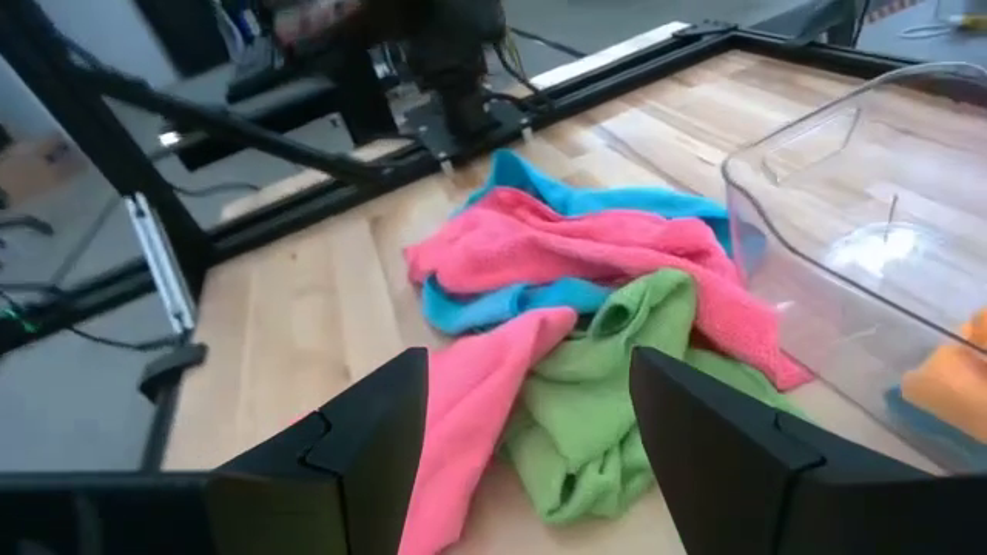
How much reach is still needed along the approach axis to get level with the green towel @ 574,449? 106 millimeters
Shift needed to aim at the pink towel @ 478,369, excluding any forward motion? 16 millimeters to the left, 81 millimeters down
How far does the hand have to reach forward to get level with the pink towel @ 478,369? 136 millimeters
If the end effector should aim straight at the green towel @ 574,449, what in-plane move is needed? 31 millimeters to the right, 109 millimeters down
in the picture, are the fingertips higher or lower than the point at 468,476 Higher
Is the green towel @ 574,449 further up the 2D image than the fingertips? No
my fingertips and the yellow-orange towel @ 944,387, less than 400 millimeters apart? Yes
